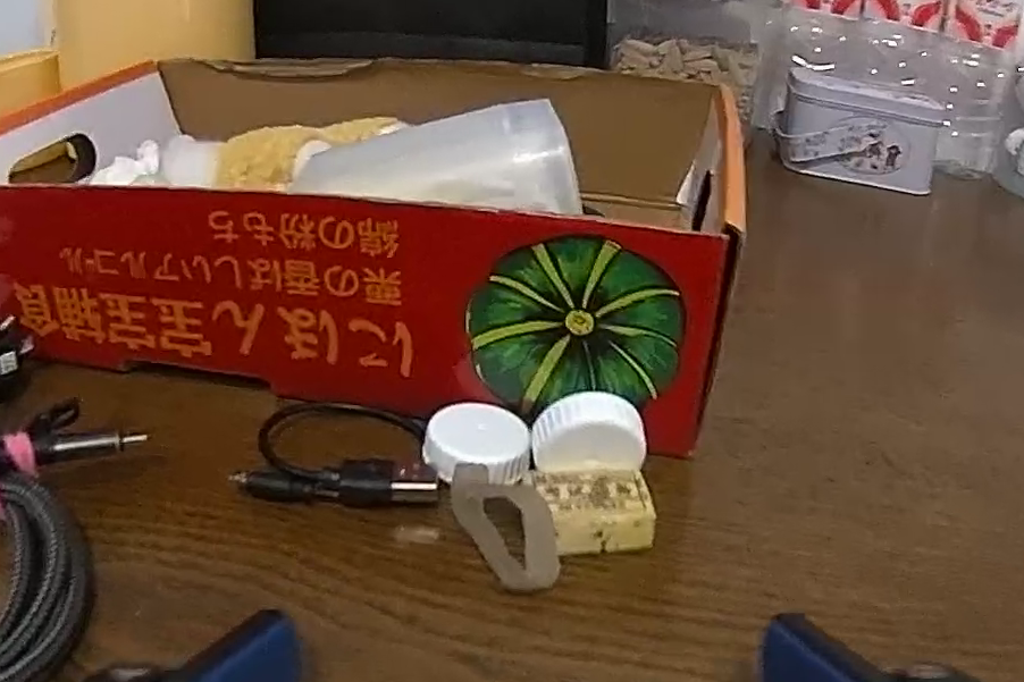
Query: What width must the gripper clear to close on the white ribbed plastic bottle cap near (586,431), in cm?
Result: I'd put it at 1.9 cm.
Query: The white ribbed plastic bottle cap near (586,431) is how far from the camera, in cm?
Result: About 21.1 cm from the camera.
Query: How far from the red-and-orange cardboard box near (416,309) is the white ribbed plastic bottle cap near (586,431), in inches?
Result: The distance is about 2.3 in.
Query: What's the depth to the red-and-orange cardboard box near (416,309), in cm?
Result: It's 22.9 cm away.
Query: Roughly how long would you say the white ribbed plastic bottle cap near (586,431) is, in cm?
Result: It's about 2.9 cm long.
